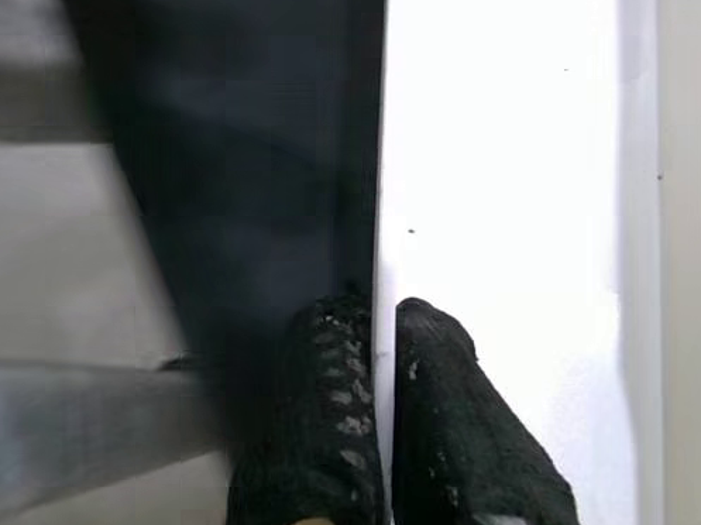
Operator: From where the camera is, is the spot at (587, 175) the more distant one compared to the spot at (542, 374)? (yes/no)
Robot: yes
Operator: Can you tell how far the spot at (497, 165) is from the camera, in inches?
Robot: The camera sees the spot at (497, 165) at a depth of 5.4 in.
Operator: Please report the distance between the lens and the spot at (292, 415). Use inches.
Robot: From the viewpoint of this photo, the spot at (292, 415) is 2.5 in away.
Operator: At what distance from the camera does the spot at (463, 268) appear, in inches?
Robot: The range from the camera to the spot at (463, 268) is 4.9 in.
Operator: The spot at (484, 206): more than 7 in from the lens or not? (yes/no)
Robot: no
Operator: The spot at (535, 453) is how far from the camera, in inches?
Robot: In camera coordinates, the spot at (535, 453) has a depth of 2.4 in.
